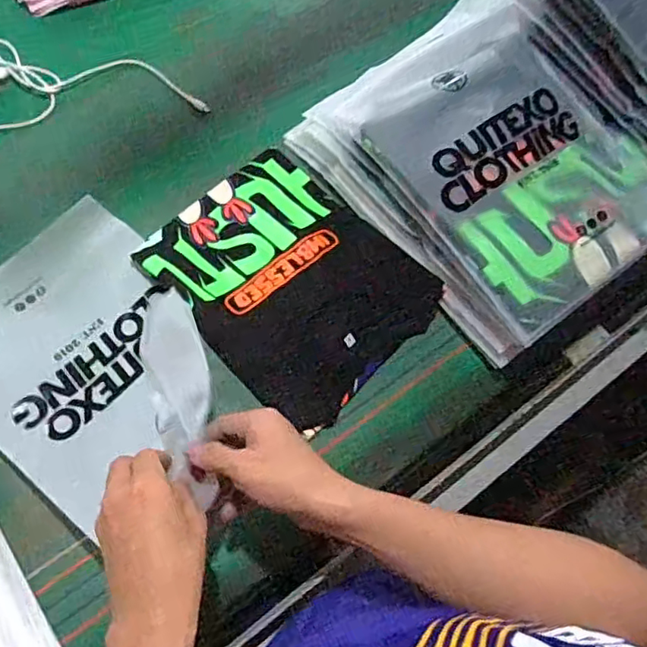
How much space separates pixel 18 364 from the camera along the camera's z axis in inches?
21.11

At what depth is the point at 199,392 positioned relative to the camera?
0.461 meters

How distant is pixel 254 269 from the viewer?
0.613 m

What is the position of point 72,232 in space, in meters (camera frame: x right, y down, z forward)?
(-0.284, -0.103, 0.615)

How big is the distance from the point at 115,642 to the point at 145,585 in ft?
0.122

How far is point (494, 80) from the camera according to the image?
0.624 metres

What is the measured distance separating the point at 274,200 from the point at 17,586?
0.461 m

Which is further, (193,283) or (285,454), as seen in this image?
(193,283)

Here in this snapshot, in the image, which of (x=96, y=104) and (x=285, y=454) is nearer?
(x=285, y=454)

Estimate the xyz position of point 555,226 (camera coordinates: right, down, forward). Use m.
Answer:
(0.225, -0.096, 0.586)

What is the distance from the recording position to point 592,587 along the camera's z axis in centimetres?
37.3

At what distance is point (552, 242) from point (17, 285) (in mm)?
550

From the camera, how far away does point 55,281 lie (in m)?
0.587

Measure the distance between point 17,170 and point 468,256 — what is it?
1.715 ft

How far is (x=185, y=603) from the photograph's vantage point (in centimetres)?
36.1

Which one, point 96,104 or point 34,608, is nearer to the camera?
point 34,608

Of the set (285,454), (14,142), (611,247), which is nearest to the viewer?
(285,454)

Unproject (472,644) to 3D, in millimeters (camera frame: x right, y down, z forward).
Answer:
(80, 175, 324)

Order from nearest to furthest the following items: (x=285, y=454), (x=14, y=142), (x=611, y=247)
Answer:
1. (x=285, y=454)
2. (x=611, y=247)
3. (x=14, y=142)

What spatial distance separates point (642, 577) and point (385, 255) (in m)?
0.377

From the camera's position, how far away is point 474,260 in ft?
1.885

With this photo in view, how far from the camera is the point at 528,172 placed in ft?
1.961

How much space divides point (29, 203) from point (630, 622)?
0.668m
